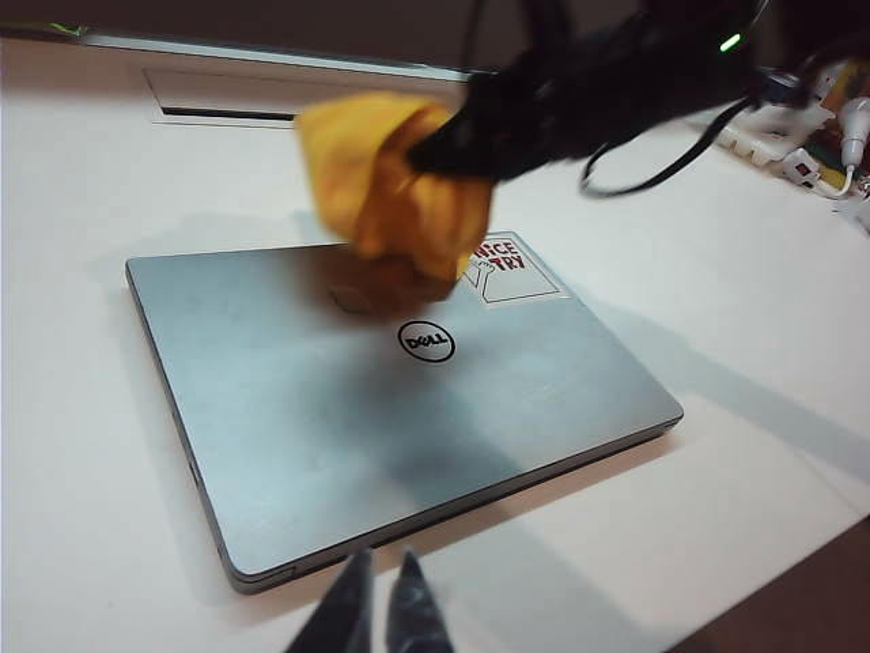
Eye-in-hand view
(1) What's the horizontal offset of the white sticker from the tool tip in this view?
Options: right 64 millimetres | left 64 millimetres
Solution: right 64 millimetres
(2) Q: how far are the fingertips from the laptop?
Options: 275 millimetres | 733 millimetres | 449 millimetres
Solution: 275 millimetres
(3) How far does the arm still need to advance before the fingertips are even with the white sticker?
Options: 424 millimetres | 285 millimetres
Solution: 424 millimetres
